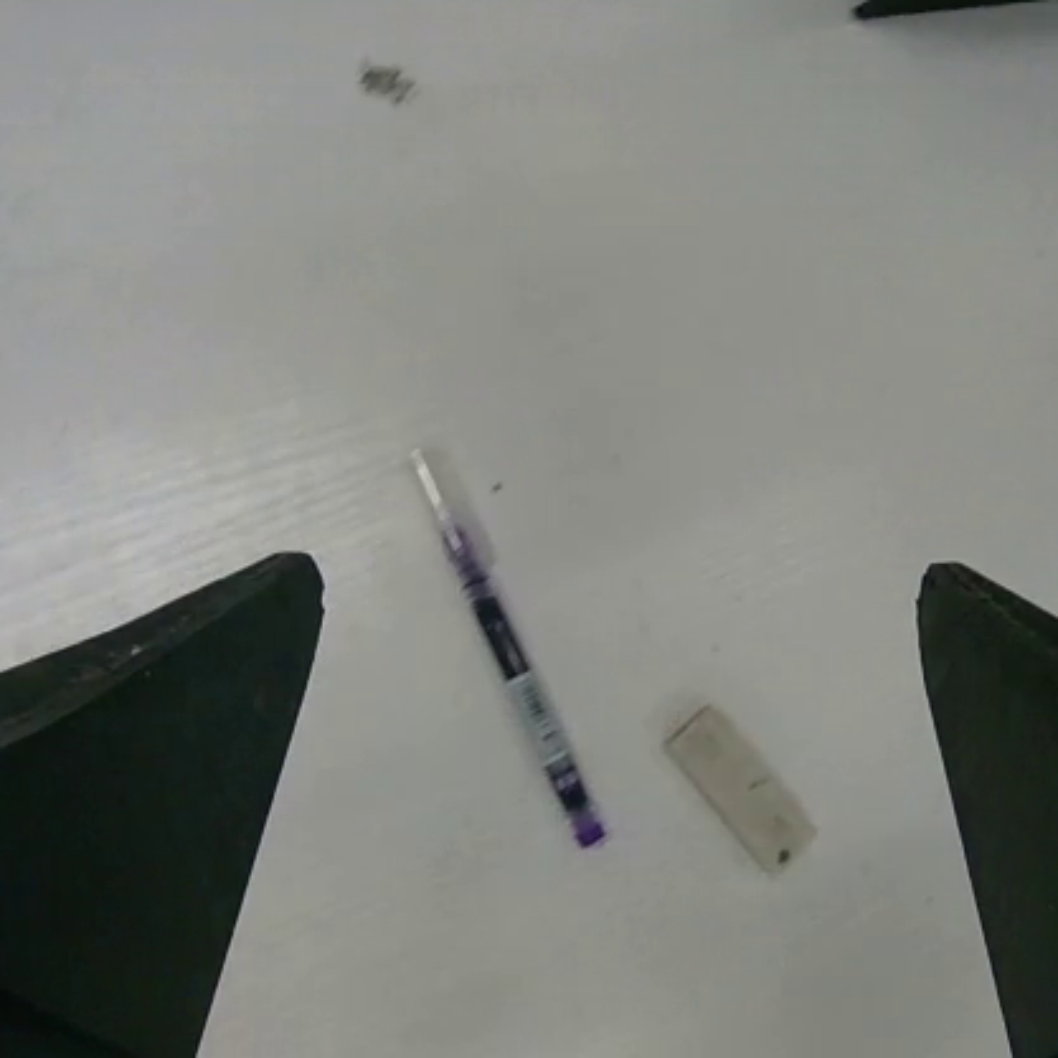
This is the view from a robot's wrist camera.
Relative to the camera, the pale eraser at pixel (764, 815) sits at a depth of 32.1 cm.
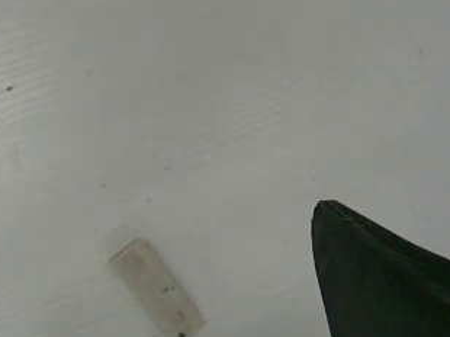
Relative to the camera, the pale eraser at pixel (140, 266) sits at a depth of 28.3 cm.
